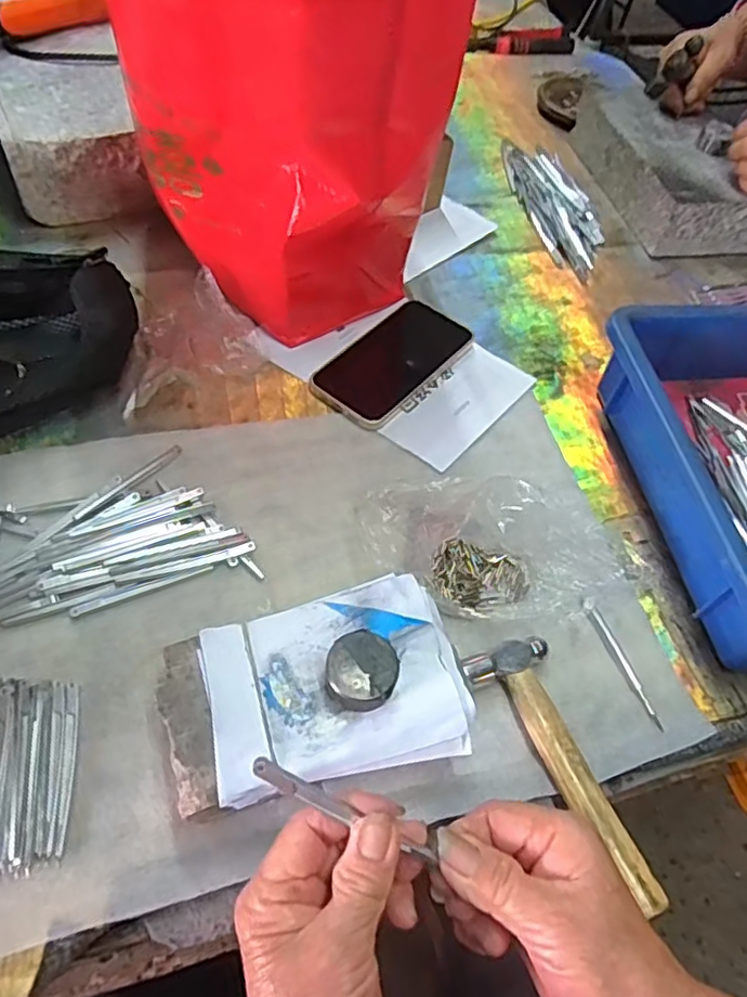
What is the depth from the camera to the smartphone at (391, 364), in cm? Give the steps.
Edges: (334, 409), (451, 319)
Actual size parallel to the image plane ≈ 12.6 cm
Size in pixels = √((451 − 334)² + (409 − 319)²) = 148 px
Focal length ≈ 650 px
Depth = focal length × actual size / size in pixels = 650 × 12.6 / 148 = 55.3 cm
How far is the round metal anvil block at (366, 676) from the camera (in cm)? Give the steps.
Edges: (360, 629), (360, 712)
Actual size parallel to the image plane ≈ 4.5 cm
Size in pixels = 712 − 629 = 83 px
Depth = focal length × actual size / size in pixels = 650 × 4.5 / 83 = 35.2 cm
